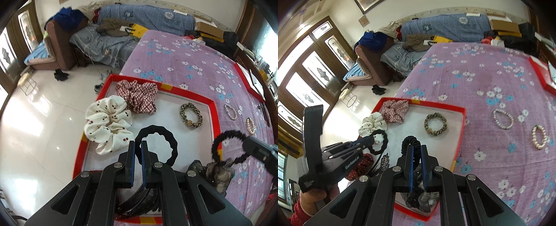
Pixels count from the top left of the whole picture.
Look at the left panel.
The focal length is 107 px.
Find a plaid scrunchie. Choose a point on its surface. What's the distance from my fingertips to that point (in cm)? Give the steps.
Where the fingertips would meet: at (138, 144), depth ≈ 13.1 cm
Plaid scrunchie: at (139, 96), depth ≈ 18.6 cm
Forward = object depth - fingertip depth = 18.6 - 13.1 = 5.5 cm
Right of the fingertips ≈ 0.2 cm
Down from the fingertips ≈ -7.0 cm
Distance = √(forward² + right² + down²) = √(5.5² + 0.2² + (-7.0)²) = 8.9 cm
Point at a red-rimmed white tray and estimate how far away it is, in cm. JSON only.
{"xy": [214, 111], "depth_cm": 21.7}
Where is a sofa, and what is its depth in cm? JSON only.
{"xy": [104, 38], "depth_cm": 106.4}
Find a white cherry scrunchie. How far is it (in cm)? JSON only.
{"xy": [108, 125], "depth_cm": 16.5}
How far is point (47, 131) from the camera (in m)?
0.933
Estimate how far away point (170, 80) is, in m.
0.277
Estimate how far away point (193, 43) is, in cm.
42.8
